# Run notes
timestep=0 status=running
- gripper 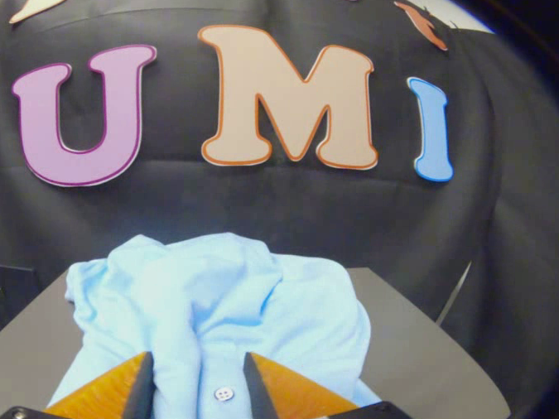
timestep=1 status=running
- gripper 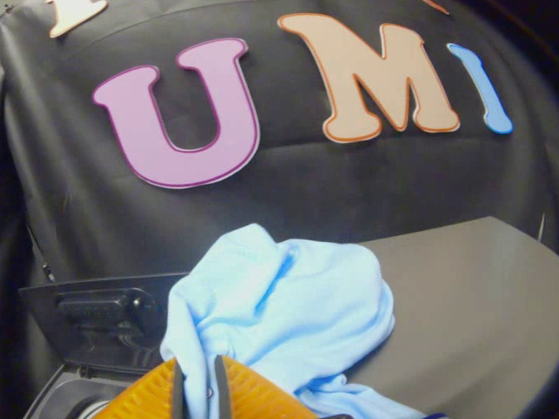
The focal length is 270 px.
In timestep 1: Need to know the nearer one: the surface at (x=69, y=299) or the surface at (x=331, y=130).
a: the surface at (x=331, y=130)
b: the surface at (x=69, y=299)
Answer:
b
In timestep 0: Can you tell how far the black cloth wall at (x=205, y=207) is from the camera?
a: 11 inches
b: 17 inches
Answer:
b
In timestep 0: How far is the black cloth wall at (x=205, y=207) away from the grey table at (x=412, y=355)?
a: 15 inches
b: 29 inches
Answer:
a
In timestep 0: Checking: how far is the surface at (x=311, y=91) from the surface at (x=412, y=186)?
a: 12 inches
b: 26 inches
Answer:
a
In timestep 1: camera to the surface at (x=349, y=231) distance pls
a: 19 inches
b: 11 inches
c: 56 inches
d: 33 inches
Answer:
a
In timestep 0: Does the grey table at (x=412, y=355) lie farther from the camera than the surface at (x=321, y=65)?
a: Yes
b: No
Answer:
b
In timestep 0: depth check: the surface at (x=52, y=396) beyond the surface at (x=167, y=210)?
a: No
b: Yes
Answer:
a
